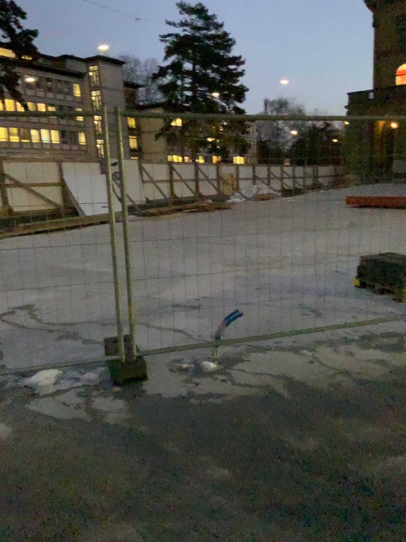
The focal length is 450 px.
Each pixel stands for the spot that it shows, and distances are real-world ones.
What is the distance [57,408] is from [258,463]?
1405 millimetres

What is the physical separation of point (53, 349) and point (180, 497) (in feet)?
6.40

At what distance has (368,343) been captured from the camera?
3.96 meters

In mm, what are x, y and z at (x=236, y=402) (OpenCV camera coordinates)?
(235, 928, 3029)

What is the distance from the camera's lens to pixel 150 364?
3652 mm

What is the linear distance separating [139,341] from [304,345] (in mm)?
1479

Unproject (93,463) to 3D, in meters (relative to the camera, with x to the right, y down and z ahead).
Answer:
(-0.59, 1.07, 2.42)

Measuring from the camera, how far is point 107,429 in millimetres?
2744

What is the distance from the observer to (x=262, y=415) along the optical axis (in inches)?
113

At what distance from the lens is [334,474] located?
7.51ft

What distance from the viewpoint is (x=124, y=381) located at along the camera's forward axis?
3340mm

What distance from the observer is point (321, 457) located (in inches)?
95.4

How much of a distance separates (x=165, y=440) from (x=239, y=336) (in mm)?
1729

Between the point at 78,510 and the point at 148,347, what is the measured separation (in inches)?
75.7

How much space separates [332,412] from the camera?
2.86 m

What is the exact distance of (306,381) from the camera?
3309 millimetres

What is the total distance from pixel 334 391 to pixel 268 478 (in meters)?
1.06

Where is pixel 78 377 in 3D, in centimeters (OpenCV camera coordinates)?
(-94, 84, 338)
